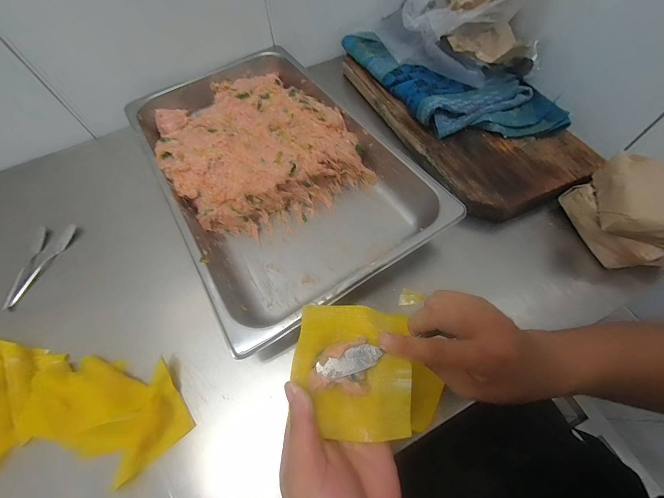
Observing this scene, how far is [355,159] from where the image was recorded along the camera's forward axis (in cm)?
43.6

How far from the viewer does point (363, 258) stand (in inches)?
15.65

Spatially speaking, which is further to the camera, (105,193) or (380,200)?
(105,193)

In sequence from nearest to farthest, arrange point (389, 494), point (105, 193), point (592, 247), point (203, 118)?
point (389, 494) → point (592, 247) → point (203, 118) → point (105, 193)

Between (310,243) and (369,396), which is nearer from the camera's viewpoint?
(369,396)

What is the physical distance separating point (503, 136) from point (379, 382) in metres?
0.43

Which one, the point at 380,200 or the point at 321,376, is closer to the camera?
the point at 321,376

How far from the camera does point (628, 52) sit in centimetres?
47.8

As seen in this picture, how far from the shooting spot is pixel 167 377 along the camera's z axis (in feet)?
1.07

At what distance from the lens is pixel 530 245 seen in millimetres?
393

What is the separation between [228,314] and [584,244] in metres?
0.47

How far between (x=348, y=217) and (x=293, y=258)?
106 millimetres

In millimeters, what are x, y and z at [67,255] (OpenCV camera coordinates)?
(-412, 11, 440)

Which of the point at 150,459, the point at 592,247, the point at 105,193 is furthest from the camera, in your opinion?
the point at 105,193

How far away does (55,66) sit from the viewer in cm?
47.9

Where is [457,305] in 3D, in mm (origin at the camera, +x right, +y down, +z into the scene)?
(98, 44, 219)

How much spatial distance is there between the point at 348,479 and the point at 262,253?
0.961ft

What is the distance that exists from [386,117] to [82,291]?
57.0cm

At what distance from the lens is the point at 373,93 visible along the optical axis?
1.754 ft

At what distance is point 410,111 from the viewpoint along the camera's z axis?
478 millimetres

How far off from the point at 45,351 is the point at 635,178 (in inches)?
30.06

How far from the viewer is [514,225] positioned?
412mm

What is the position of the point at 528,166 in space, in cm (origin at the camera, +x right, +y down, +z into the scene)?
(29.5, -12.4, 42.3)
